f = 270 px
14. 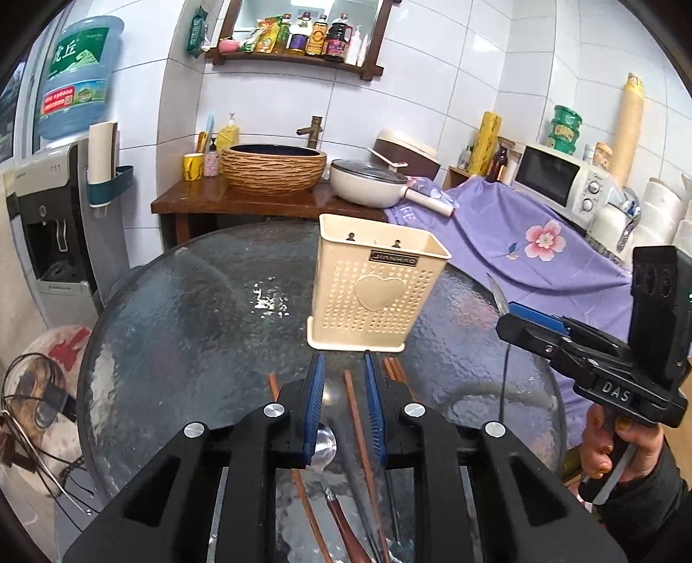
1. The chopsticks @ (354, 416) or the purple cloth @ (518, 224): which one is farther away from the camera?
purple cloth
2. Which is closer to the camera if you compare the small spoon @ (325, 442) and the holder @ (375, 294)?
small spoon
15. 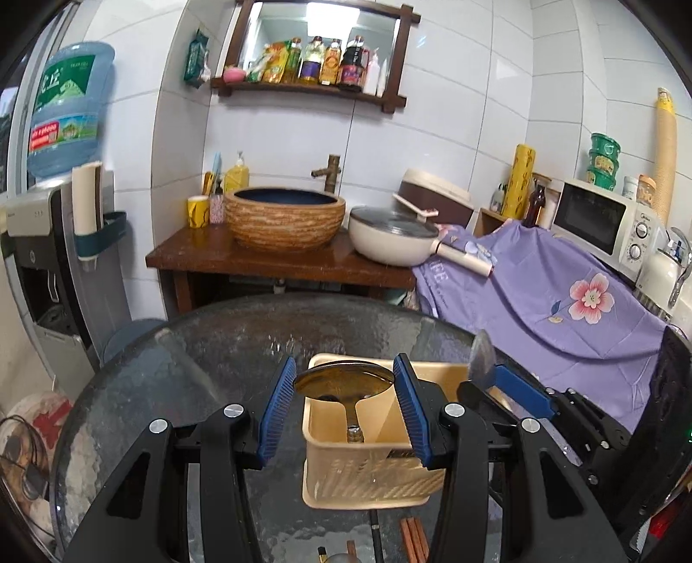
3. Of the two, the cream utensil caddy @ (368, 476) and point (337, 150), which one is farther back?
point (337, 150)
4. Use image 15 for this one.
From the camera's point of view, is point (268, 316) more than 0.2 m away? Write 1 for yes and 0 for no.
1
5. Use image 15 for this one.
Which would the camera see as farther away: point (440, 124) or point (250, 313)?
point (440, 124)
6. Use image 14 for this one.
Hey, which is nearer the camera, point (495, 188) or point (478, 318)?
point (478, 318)
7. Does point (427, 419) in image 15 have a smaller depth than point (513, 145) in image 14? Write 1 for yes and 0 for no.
1
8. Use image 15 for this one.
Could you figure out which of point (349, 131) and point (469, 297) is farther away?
point (349, 131)
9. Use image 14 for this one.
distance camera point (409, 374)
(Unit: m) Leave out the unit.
0.328
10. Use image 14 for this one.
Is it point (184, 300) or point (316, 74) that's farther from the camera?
point (316, 74)
